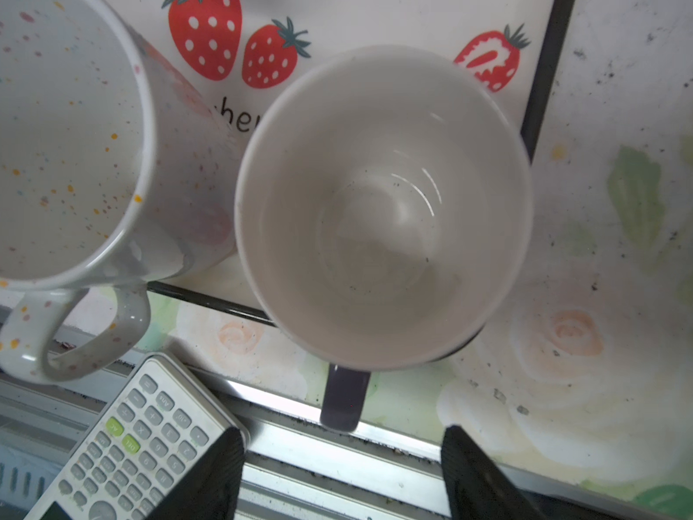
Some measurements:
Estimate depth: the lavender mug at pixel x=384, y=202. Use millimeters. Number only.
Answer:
167
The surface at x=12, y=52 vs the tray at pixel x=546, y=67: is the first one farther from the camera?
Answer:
No.
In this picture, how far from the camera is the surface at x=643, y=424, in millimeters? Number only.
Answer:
163
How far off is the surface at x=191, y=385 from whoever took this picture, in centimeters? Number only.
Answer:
17.3
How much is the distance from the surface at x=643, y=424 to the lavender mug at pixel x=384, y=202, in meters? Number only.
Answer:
0.187
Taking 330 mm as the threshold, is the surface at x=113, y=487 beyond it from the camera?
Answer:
No.
